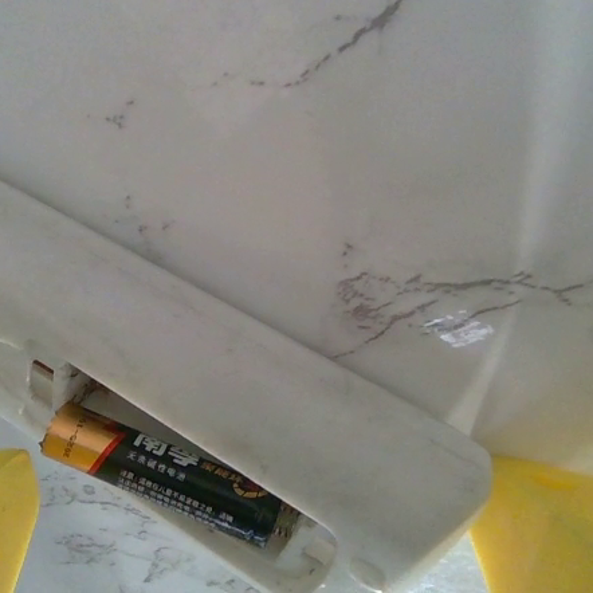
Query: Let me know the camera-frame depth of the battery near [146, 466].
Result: The distance from the camera to the battery near [146, 466] is 9.1 cm.
